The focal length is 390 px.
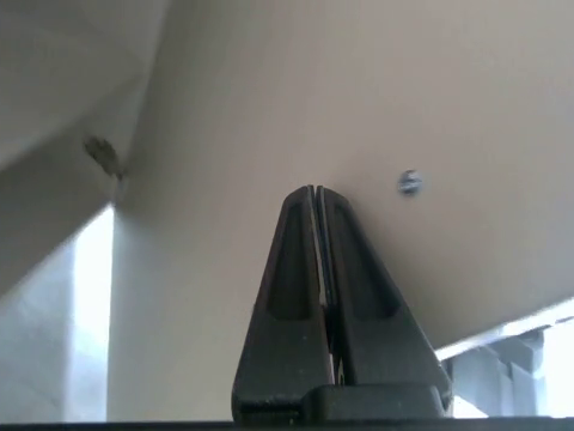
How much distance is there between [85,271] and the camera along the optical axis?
2.243ft

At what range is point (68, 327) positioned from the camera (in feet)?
2.082

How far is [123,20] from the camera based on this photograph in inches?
16.01

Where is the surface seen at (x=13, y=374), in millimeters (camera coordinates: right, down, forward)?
(-401, 233, 566)

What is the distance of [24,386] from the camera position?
56.6cm

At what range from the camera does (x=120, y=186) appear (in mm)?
536

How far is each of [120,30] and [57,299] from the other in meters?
0.456

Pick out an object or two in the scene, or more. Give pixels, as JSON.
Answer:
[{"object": "screw", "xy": [410, 182]}]

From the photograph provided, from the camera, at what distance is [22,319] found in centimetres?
60.4

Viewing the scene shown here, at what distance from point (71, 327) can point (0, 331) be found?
0.095 meters

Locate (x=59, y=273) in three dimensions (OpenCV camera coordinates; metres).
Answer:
(-0.388, 0.098, 0.661)

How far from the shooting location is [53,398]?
1.896 ft

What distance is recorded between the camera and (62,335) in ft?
2.046

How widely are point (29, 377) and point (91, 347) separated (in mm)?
92
